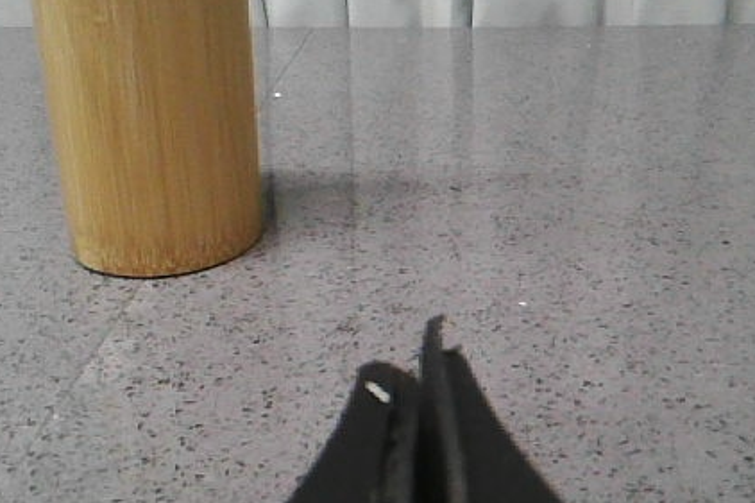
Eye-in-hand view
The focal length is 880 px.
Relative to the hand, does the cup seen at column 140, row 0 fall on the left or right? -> That's left.
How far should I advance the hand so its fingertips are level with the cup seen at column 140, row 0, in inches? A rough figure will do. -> About 8 inches along the axis.
